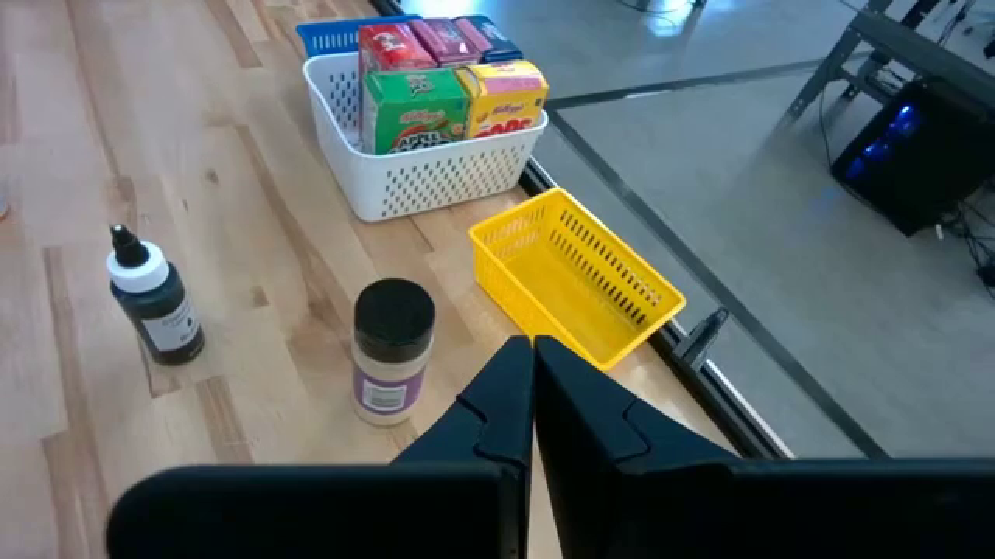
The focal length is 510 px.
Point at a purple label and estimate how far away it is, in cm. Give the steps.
Pixel: (384, 396)
Edge pixels: (355, 390), (418, 390)
Size in pixels = 418 − 355 = 63 px
Actual size ≈ 4.1 cm
Depth = focal length × actual size / size in pixels = 510 × 4.1 / 63 = 33.2 cm
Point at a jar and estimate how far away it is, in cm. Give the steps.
Pixel: (395, 308)
Edge pixels: (351, 348), (427, 355)
Size in pixels = √((427 − 351)² + (355 − 348)²) = 76 px
Actual size ≈ 4.3 cm
Depth = focal length × actual size / size in pixels = 510 × 4.3 / 76 = 28.9 cm
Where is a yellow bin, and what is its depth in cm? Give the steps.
Pixel: (582, 294)
Edge pixels: (496, 215), (637, 344)
Size in pixels = √((637 − 496)² + (344 − 215)²) = 191 px
Actual size ≈ 16.1 cm
Depth = focal length × actual size / size in pixels = 510 × 16.1 / 191 = 43.0 cm
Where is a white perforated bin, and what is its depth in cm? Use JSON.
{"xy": [406, 184], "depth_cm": 42.5}
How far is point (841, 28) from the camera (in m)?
3.596
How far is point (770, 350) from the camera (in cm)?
159.9
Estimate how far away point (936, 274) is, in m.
2.023
